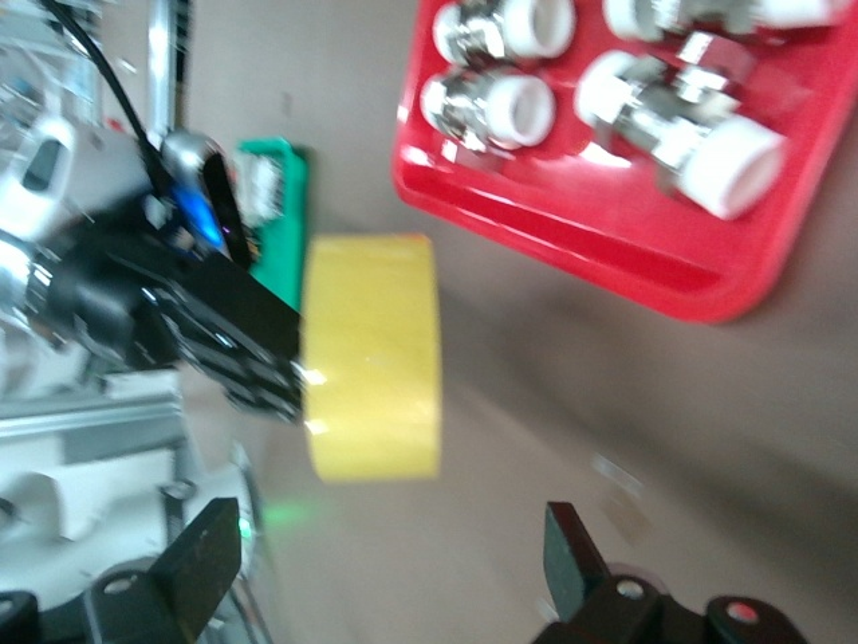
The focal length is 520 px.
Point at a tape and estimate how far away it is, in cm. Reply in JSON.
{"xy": [374, 356], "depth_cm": 20.4}
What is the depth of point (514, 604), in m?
0.407
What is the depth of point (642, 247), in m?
0.301
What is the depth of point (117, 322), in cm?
29.2
